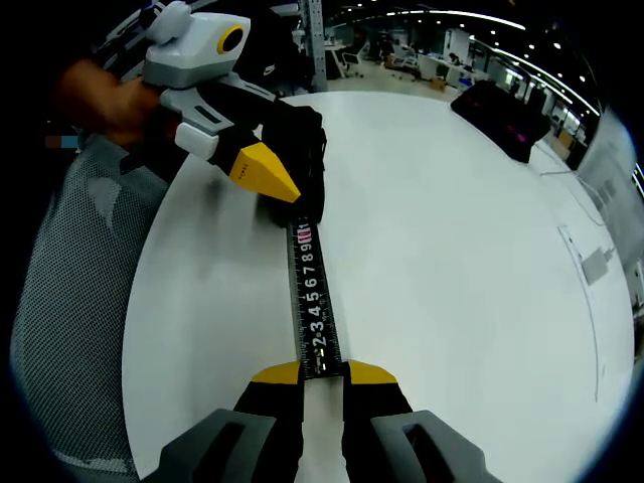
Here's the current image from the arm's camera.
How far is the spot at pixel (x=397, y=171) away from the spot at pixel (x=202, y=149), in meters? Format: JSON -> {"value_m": 0.193}
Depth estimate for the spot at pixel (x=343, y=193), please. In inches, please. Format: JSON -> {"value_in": 7.9}
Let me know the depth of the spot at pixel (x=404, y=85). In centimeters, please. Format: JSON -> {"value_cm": 225.7}
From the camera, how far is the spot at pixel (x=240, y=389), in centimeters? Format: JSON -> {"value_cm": 12.0}
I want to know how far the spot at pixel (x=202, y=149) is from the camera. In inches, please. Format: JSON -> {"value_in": 4.4}
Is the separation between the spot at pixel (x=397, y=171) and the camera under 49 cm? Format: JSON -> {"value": true}
